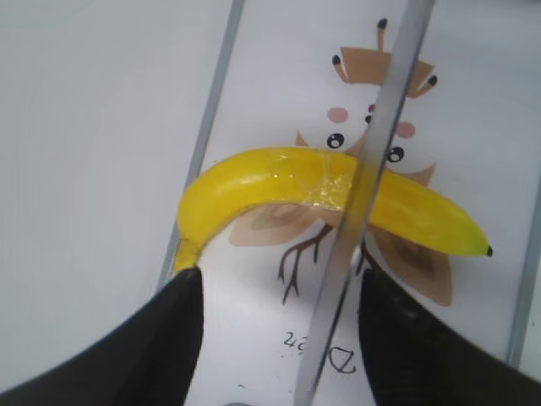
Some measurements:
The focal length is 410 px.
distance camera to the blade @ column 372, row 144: 25.8 centimeters
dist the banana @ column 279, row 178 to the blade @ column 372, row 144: 6.5 centimeters
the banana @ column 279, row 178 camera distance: 23.8 centimeters
